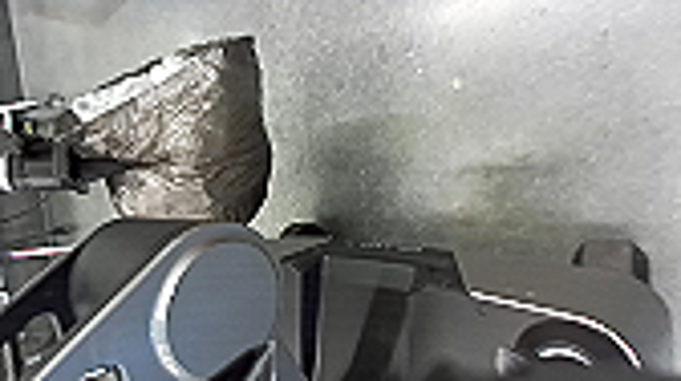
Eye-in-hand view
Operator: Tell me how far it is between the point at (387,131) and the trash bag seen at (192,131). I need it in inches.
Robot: Just about 14.9 in.
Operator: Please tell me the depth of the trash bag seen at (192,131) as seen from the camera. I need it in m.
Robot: 0.516 m.
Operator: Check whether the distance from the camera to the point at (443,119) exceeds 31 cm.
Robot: Yep.
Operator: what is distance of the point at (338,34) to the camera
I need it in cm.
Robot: Roughly 79.1 cm from the viewpoint.
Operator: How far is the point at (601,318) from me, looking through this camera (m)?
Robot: 0.332 m, roughly.
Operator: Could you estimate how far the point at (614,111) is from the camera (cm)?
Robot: Close to 51.1 cm.
